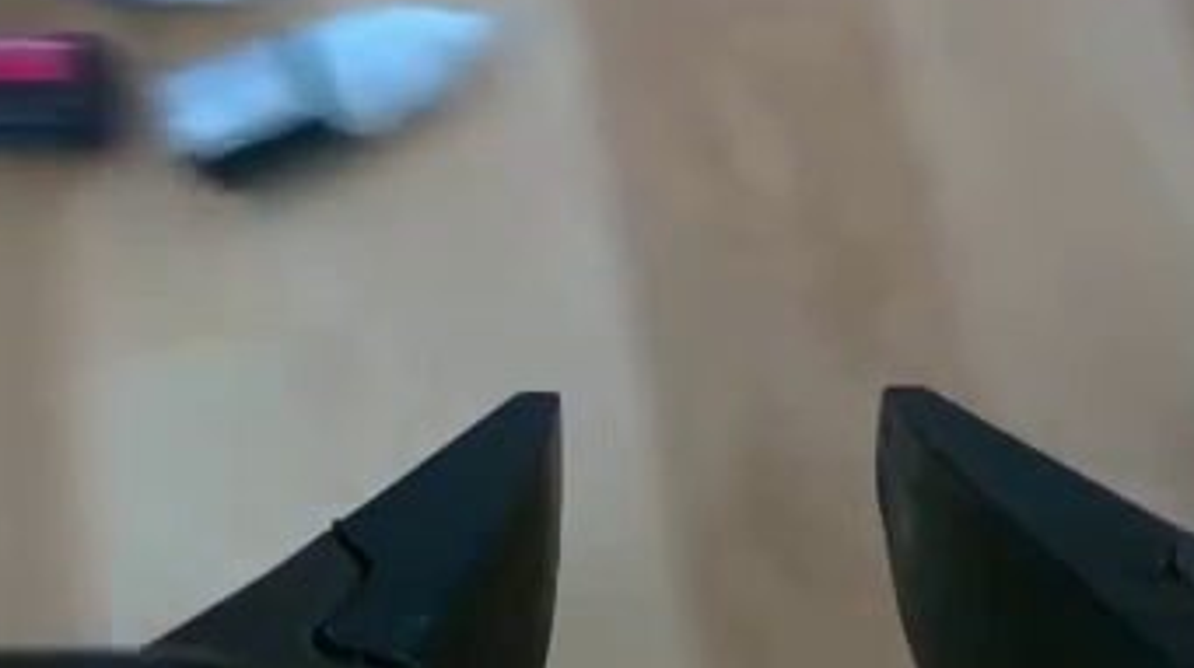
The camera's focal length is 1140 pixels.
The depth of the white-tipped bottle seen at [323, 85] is 16.6 cm.
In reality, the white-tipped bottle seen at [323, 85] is 1.7 cm wide.
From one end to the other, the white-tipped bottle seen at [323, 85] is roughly 5.1 cm.
